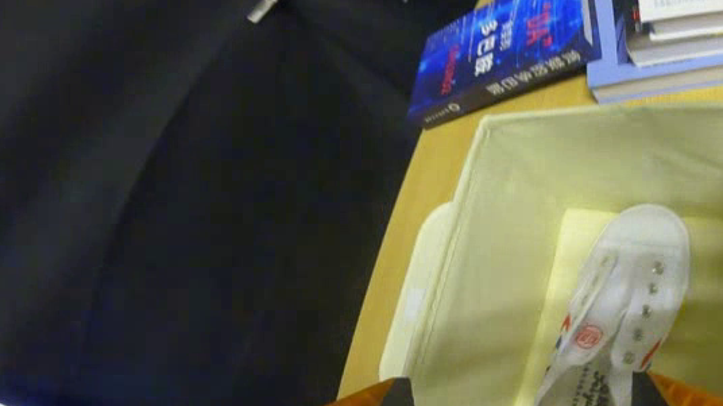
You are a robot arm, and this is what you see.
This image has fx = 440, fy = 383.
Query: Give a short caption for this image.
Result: Gripper with a white shoe in a bin
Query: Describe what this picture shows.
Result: A white canvas shoe is held in a gripper inside a cream fabric bin on a wooden surface, with books behind it and black fabric to the left.
Query: Assess if the point at <383, 167> is at a larger distance from the camera than the cream fabric storage box located at <513, 178>. (Y/N)
Result: Y.
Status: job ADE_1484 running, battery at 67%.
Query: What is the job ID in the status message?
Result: ADE_1484
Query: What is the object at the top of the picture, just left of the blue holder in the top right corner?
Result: It is a dark blue book with Chinese characters on it.
